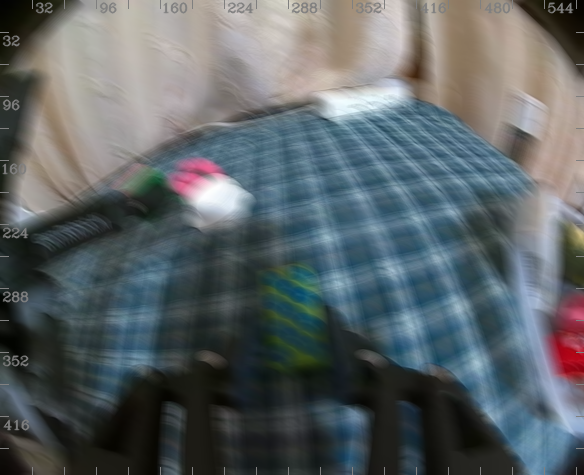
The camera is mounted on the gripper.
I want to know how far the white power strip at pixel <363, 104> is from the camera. Approx. 30.4 cm.
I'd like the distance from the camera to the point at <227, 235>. Approx. 18.9 cm.
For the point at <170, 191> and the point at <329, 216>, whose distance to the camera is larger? The point at <329, 216>.
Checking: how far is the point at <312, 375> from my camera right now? Approx. 11.2 cm.
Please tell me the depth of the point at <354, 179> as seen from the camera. Approx. 20.7 cm.
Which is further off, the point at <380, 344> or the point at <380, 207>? The point at <380, 207>.
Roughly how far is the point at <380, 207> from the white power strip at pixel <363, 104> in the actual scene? Approx. 25.7 cm.
